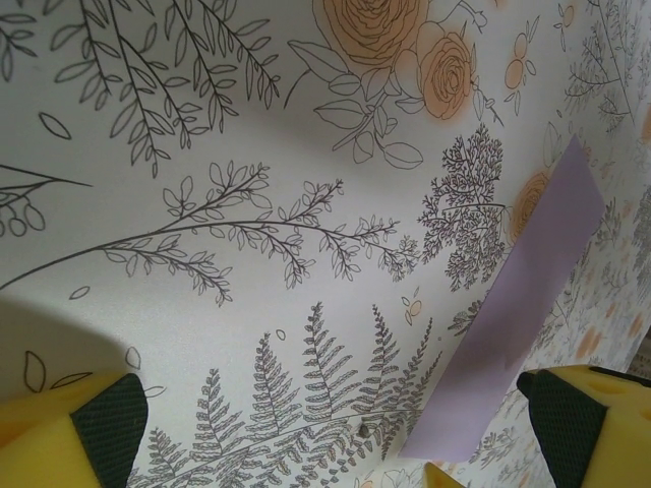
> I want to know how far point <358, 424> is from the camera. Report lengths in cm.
Approx. 17.0 cm
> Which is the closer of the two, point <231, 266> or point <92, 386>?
Point <92, 386>
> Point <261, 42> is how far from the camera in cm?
Approx. 9.0 cm
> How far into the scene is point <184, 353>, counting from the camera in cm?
Approx. 10.4 cm
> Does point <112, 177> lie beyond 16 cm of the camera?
Nope
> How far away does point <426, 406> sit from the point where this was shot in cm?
Approx. 20.7 cm
